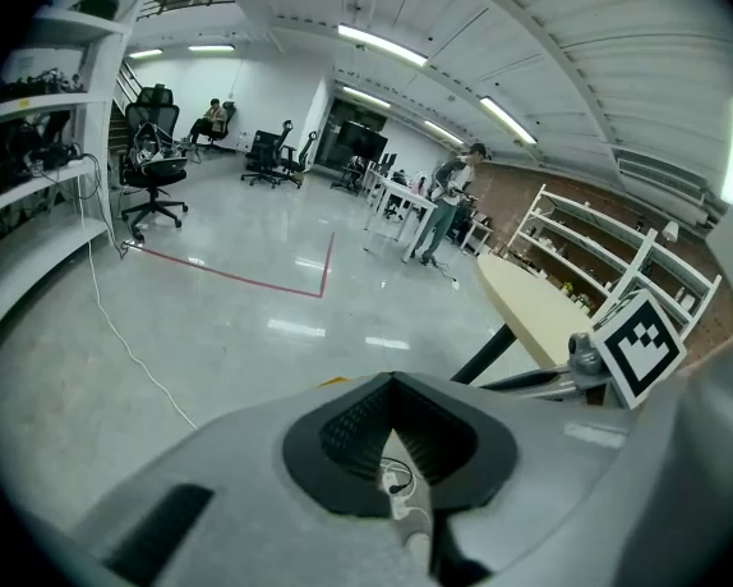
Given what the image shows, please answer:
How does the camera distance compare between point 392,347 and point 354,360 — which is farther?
point 392,347

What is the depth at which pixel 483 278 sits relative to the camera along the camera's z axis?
0.422 metres

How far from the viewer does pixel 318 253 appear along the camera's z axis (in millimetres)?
1768

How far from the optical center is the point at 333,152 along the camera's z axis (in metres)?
5.277

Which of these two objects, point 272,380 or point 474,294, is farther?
point 474,294

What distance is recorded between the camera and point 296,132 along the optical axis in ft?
11.209

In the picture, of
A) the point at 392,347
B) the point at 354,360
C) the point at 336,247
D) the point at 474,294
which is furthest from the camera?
the point at 474,294

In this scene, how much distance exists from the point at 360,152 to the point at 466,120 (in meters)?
2.868

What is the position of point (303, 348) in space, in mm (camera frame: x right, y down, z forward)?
(-325, 280, 956)

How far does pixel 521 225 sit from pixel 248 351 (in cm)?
422.6

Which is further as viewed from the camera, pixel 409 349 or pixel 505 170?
pixel 505 170

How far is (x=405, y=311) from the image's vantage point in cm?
151.0

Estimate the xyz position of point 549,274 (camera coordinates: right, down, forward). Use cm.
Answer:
(327.8, -32.9, 257.8)

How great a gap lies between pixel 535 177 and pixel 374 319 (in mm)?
5051

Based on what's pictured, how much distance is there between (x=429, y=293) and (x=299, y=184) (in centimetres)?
353.5

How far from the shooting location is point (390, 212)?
13.803 feet

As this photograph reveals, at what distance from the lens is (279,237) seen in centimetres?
175.7

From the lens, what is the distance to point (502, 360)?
52.91 inches

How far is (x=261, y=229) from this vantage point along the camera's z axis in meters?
1.754

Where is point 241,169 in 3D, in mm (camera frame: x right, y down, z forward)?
(-2689, -2568, 3325)

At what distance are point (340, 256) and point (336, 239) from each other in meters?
0.402

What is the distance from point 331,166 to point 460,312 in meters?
6.062

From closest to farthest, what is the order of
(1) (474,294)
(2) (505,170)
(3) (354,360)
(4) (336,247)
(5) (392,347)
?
(3) (354,360) → (5) (392,347) → (4) (336,247) → (1) (474,294) → (2) (505,170)
